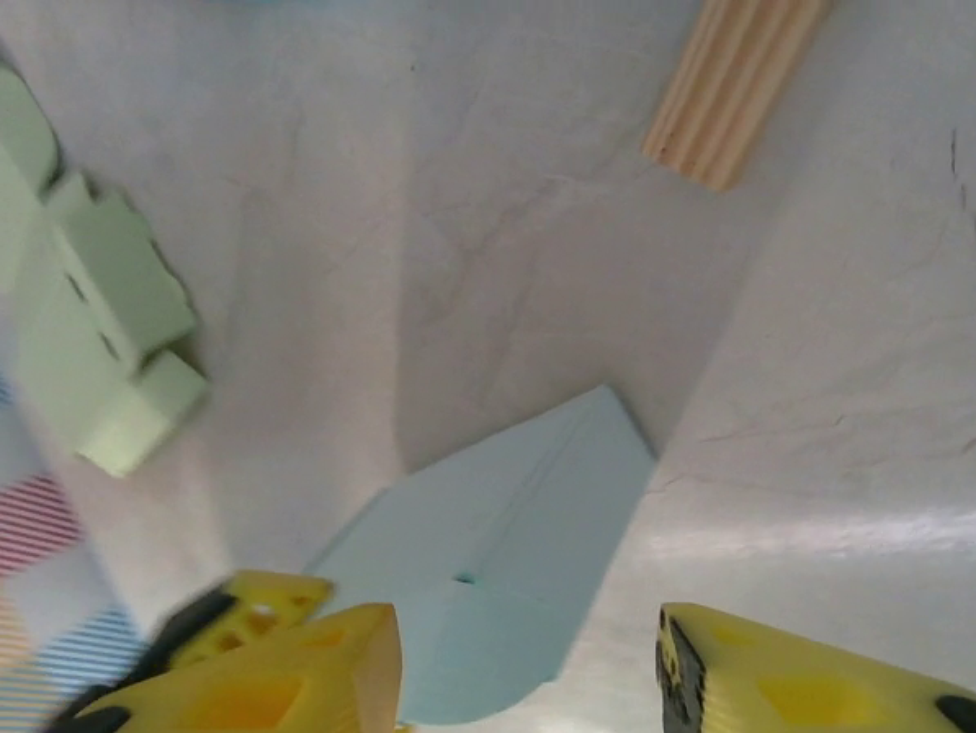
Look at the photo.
**Question:** What is the full left/right, up/down, forward/back move of the jaws toward the ribbed wooden block? Reply in plain English.
**Answer:** Approximately 6.0 cm to the right, 7.9 cm up and 13.0 cm forward.

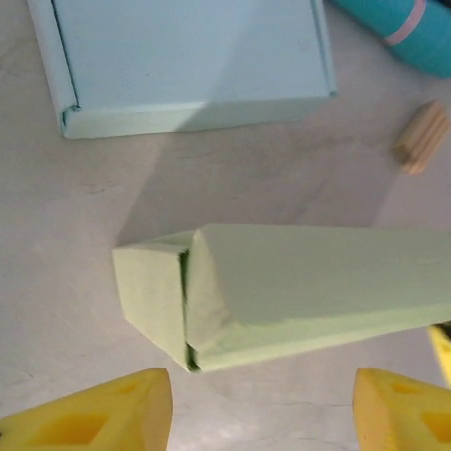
**Question:** What is the full left/right, up/down, forward/back move of the jaws toward the light blue box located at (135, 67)? Reply in plain English.
**Answer:** Approximately 5.7 cm to the left, 6.6 cm up and 12.6 cm forward.

